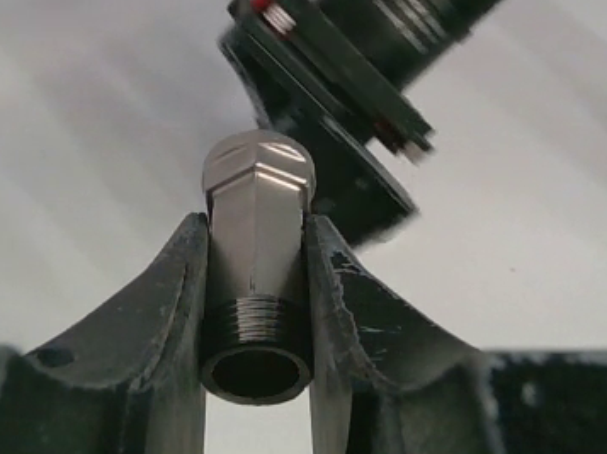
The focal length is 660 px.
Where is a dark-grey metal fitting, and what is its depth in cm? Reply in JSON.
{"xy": [257, 174], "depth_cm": 13.6}
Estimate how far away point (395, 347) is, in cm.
7.7
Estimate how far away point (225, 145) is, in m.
0.147
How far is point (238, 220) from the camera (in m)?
0.130
